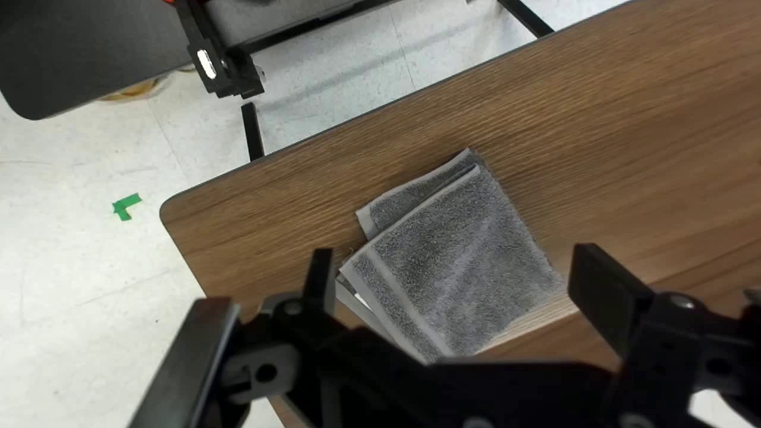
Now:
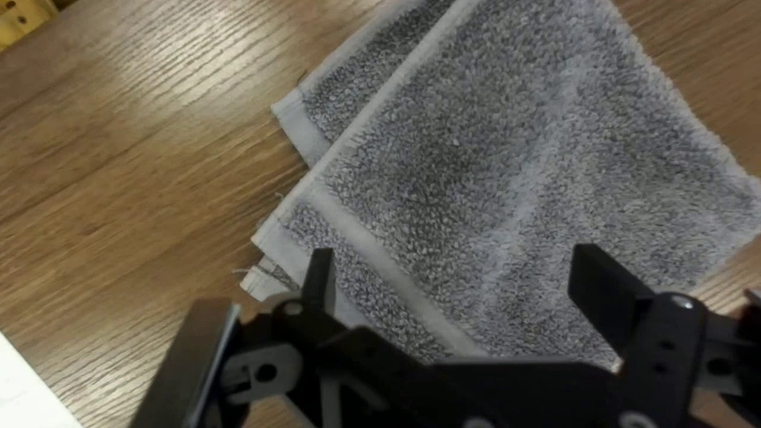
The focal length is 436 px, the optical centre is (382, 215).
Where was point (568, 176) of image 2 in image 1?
[480, 259]
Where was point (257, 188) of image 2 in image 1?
[340, 244]
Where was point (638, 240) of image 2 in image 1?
[505, 289]
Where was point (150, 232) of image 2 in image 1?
[286, 257]
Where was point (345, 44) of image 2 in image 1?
[393, 190]
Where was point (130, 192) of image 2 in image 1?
[281, 239]
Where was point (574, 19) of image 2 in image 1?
[491, 201]
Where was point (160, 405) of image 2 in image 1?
on the gripper
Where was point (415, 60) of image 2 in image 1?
[423, 206]
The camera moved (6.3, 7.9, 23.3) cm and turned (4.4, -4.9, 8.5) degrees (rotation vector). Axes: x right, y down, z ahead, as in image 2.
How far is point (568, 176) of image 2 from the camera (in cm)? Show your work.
Match in image 1: (480, 259)
Lens distortion: small
With the camera's turn undone = (480, 259) rotated by (-4.4, 4.9, -8.5) degrees = (529, 276)
Shift in y = 276 - 176 = 100 px
Pixels from centre = 276 - 215 = 61 px
Depth = (focal length · move down - pixels from centre · move ahead) / shift = (436 · 7.9 - 61 · 23.3) / 100 = (3444.4 - 1421.3) / 100 = 2023.1 / 100 = 20.2 cm
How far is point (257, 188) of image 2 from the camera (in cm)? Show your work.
Match in image 1: (340, 244)
Lens distortion: small
With the camera's turn undone = (340, 244) rotated by (-4.4, 4.9, -8.5) degrees = (384, 281)
Shift in x = 384 - 257 = 127 px
Pixels from centre = 384 - 382 = 2 px
Depth = (focal length · move right - pixels from centre · move ahead) / shift = (436 · 6.3 - 2 · 23.3) / 127 = (2746.8 - 46.6) / 127 = 2700.2 / 127 = 21.3 cm
